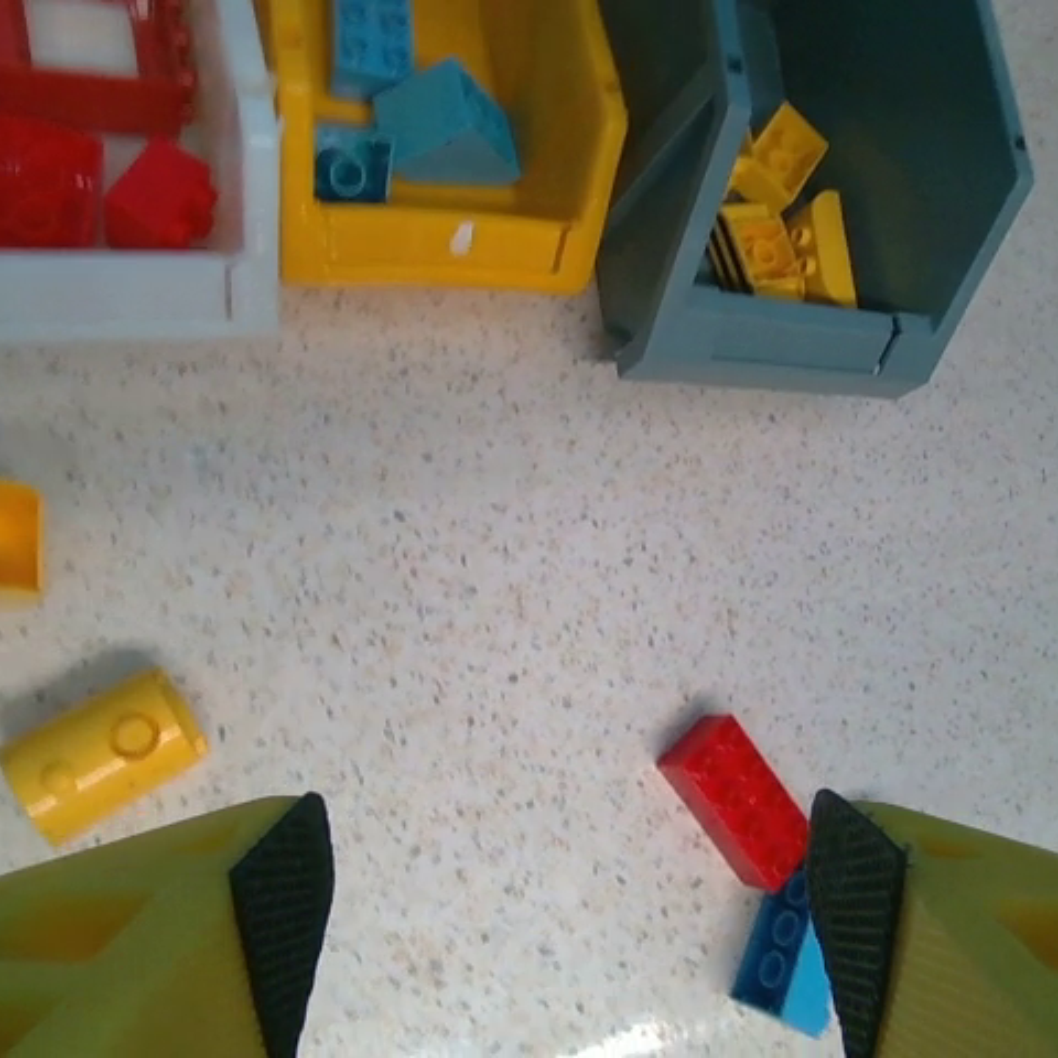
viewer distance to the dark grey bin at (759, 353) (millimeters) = 350
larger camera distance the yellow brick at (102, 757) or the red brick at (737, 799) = red brick
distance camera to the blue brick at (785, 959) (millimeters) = 324
